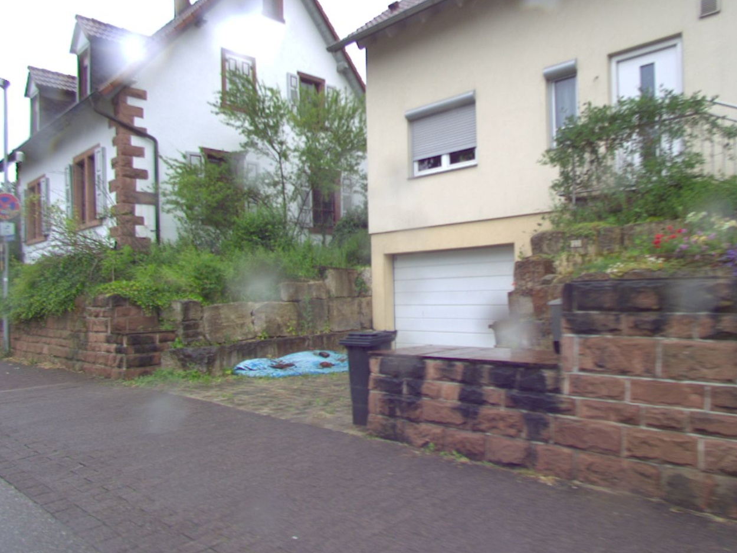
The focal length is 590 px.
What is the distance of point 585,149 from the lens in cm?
808

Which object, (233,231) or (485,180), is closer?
(485,180)

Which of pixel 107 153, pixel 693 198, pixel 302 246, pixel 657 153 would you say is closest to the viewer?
pixel 693 198

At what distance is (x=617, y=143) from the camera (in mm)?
7630

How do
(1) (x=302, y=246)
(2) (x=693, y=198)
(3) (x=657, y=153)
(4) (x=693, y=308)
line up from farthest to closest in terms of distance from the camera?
1. (1) (x=302, y=246)
2. (3) (x=657, y=153)
3. (2) (x=693, y=198)
4. (4) (x=693, y=308)

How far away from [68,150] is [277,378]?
40.0ft

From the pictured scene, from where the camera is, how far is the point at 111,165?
15249mm

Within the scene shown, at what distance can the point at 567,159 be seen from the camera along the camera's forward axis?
26.0 ft

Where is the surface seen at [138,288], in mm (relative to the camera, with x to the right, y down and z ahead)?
(-3987, 213, 10538)

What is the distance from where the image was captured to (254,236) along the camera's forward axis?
1356 centimetres

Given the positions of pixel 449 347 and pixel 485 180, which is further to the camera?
pixel 449 347

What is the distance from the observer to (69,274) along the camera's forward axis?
11.8 metres

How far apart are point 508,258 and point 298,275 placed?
4337mm

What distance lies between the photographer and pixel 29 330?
43.8 ft

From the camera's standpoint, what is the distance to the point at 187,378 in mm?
9767

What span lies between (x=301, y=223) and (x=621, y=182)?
9.16m

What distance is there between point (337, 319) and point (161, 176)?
270 inches

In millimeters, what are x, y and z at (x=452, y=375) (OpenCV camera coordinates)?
(1641, 1868, 11315)

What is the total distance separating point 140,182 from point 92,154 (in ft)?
7.27

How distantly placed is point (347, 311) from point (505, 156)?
4.50 meters

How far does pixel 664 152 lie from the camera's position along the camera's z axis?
7066 millimetres

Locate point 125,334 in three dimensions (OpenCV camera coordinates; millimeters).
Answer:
(-4119, 976, 10338)

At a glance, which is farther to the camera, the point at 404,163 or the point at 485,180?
the point at 404,163
